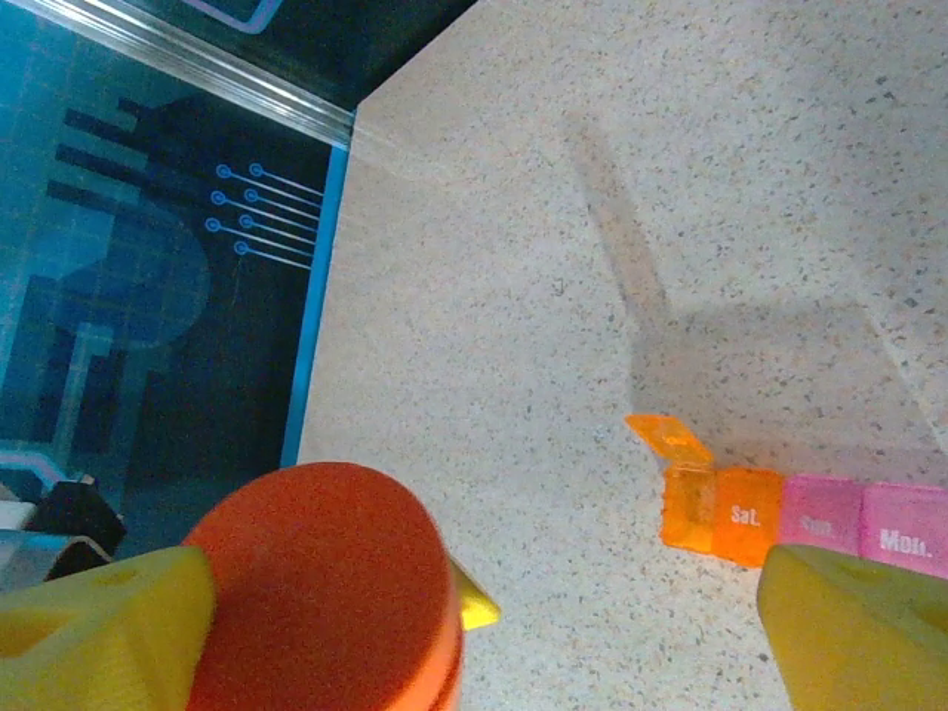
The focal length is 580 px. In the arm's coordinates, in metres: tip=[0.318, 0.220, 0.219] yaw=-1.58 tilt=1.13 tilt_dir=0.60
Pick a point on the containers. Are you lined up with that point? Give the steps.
Containers: at (808, 519)
Spot straight below the gripper: (915, 580)
Offset right in the image ≈ -0.022 m
Offset up in the image ≈ 0.022 m
Image right, in the arm's axes = (cos(yaw), sin(yaw)) = (cos(-1.58), sin(-1.58)) = (-0.009, -1.000)
Image up, in the arm's axes = (-sin(yaw), cos(yaw)) = (1.000, -0.009)
Move = offset right · image right + offset up · image up = -0.022 · (-0.009, -1.000) + 0.022 · (1.000, -0.009) = (0.022, 0.022) m
New position = tip + move = (0.318, 0.220) + (0.022, 0.022) = (0.340, 0.242) m
Length of the move = √(0.022² + 0.022²) = 0.031 m
Lined up (within 0.02 m)? 0.031 ≥ 0.02, so no
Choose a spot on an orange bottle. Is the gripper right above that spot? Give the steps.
Orange bottle: at (326, 585)
Spot straight below the gripper: (915, 580)
Offset right in the image ≈ -0.017 m
Offset up in the image ≈ -0.002 m
Image right, in the arm's axes = (cos(yaw), sin(yaw)) = (cos(-1.58), sin(-1.58)) = (-0.009, -1.000)
Image up, in the arm's axes = (-sin(yaw), cos(yaw)) = (1.000, -0.009)
Move = offset right · image right + offset up · image up = -0.017 · (-0.009, -1.000) + (-0.002) · (1.000, -0.009) = (-0.002, 0.017) m
New position = tip + move = (0.318, 0.220) + (-0.002, 0.017) = (0.316, 0.237) m
Length of the move = √((-0.002)² + 0.017²) = 0.017 m
Lined up (within 0.02 m)? 0.017 < 0.02, so yes
